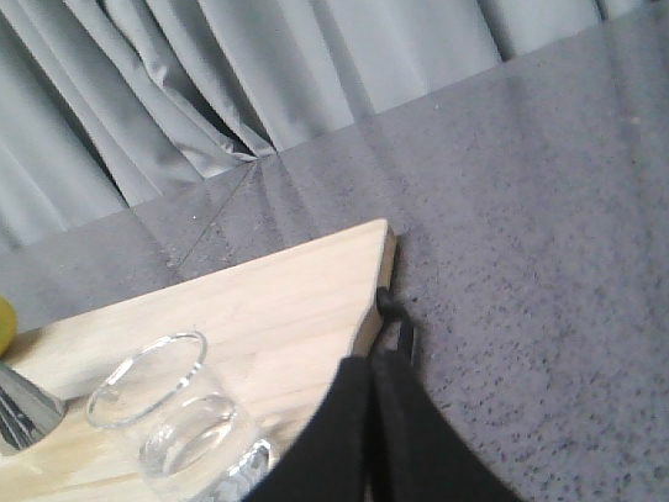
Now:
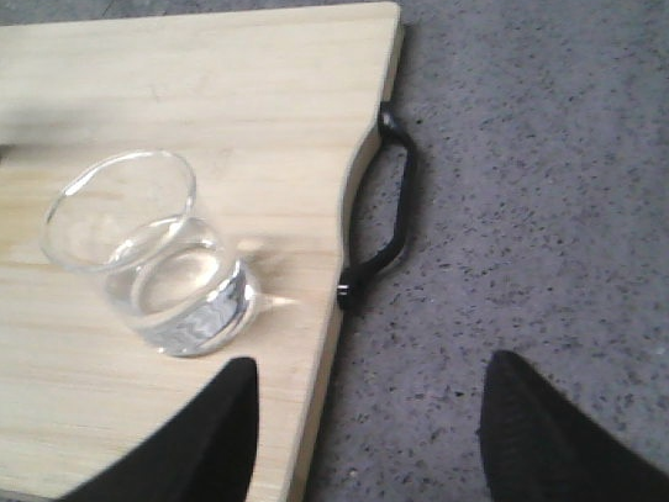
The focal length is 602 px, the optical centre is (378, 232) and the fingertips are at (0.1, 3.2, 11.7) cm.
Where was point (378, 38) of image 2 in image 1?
[372, 245]
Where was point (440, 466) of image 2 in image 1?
out of view
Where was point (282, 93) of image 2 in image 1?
[297, 302]
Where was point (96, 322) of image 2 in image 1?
out of view
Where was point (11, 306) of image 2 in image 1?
out of view
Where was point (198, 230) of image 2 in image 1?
[220, 407]
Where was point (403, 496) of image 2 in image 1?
out of view
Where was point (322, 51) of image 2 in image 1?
[328, 264]
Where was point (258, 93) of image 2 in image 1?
[278, 307]
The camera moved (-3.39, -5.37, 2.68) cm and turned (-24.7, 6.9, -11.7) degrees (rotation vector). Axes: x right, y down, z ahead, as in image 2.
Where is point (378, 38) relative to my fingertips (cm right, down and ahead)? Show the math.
Match in image 1: (372, 245)
Lens distortion: small
With the camera's turn undone = (372, 245) rotated by (24.7, -6.9, 11.7) degrees = (320, -39)
Parallax in y = -39 − 38 = -77 px
Pixels from centre = -39 − 232 = -271 px
Depth = (focal length × move down − pixels from centre × move ahead) / parallax = (602 × (-5.37) − (-271) × 2.68) / (-77) = (-3232.74 − (-726.28)) / (-77) = -2506.46 / (-77) = 32.6 cm
Right of the camera = (x − centre x) × depth / focal length = (378 − 378) × 32.6 / 602 = 0.0 cm
Down from the camera = (y − centre y) × depth / focal length = (38 − 232) × 32.6 / 602 = -10.5 cm
From the fingertips = (right, down, depth) − fingertips = (0.0, -10.5, 32.6) − (0.1, 3.2, 11.7) = (-0.1, -13.7, 20.9) cm
Between the fingers? no
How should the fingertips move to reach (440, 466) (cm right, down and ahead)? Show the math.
Match in image 1: out of view, so can't triangulate
Depth ≈ 19.4 cm
Right of the camera = (x − centre x) × depth / focal length = (440 − 378) × 19.4 / 602 = 2.0 cm
Down from the camera = (y − centre y) × depth / focal length = (466 − 232) × 19.4 / 602 = 7.5 cm
From the fingertips = (right, down, depth) − fingertips = (2.0, 7.5, 19.4) − (0.1, 3.2, 11.7) = (1.9, 4.3, 7.7) cm
Between the fingers? no
